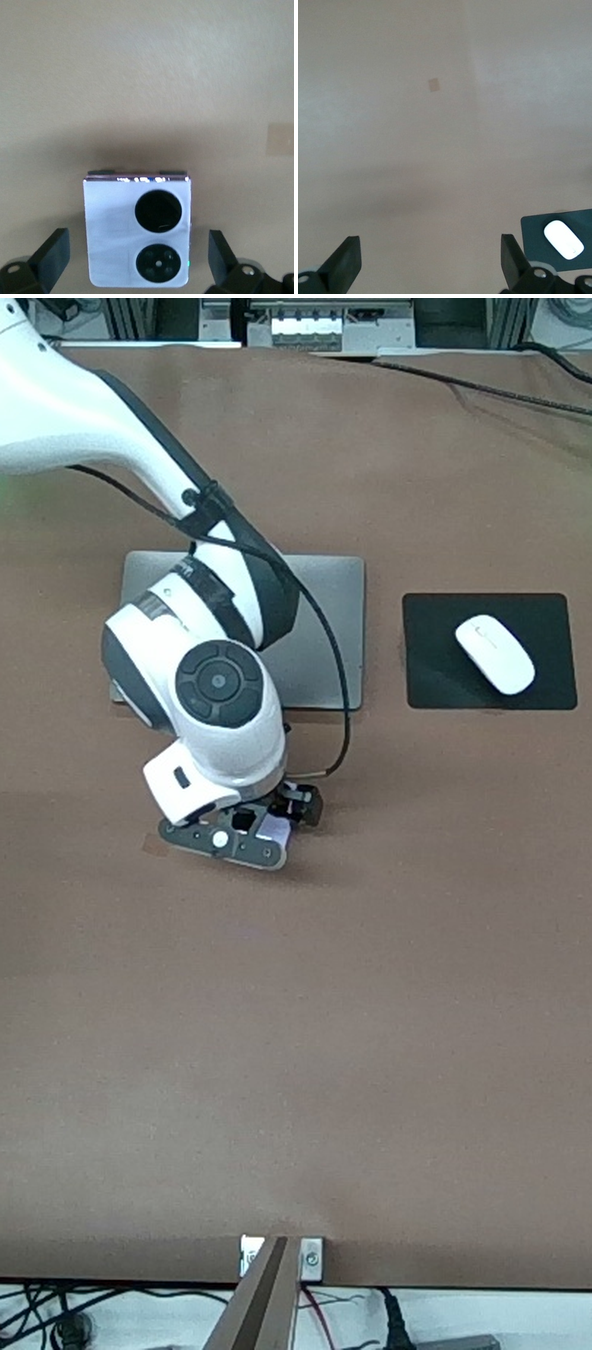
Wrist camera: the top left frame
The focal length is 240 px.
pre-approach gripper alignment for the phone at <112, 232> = 16 mm to the left, then 11 mm up
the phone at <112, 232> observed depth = 143 mm
